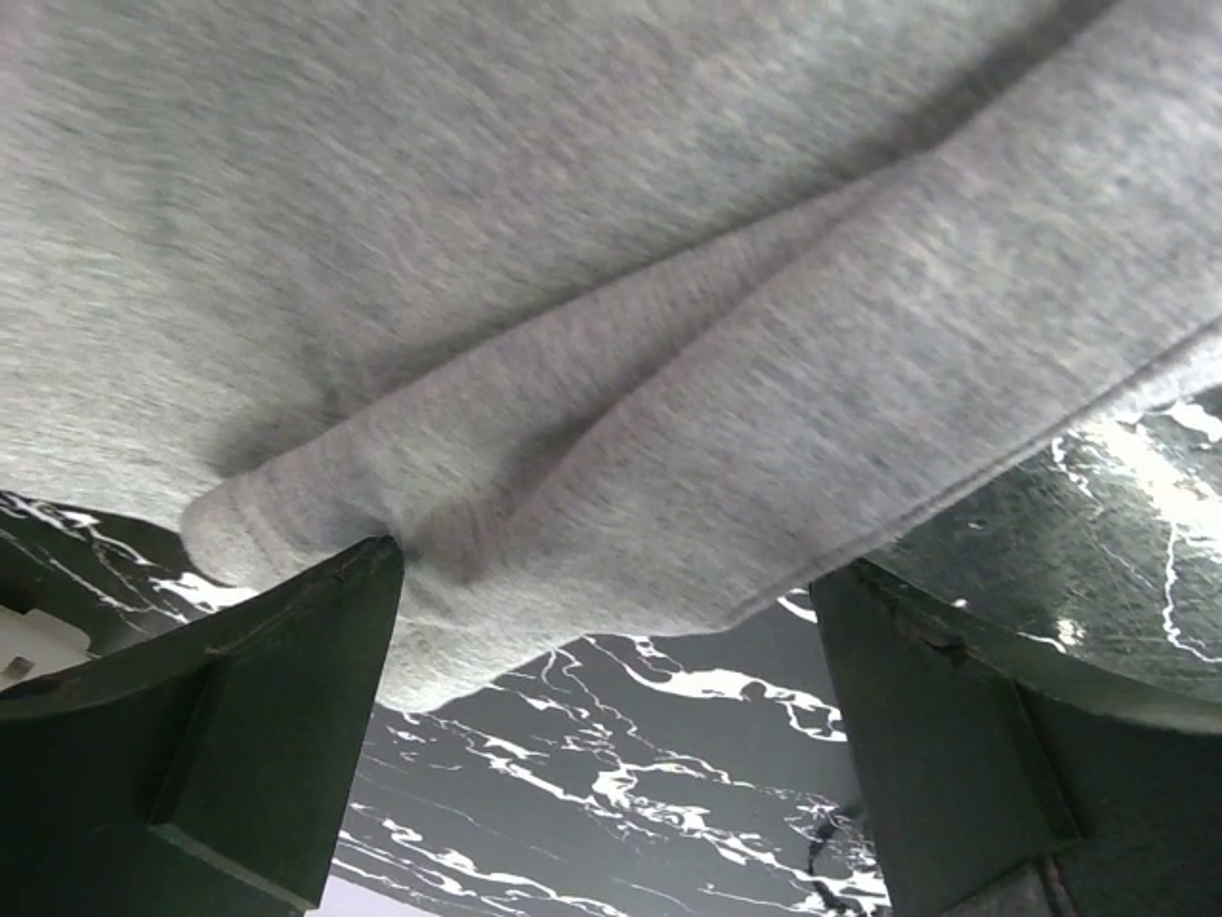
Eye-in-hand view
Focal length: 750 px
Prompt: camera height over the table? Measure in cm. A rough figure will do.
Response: 11 centimetres.

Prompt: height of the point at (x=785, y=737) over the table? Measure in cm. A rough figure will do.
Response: 0 centimetres.

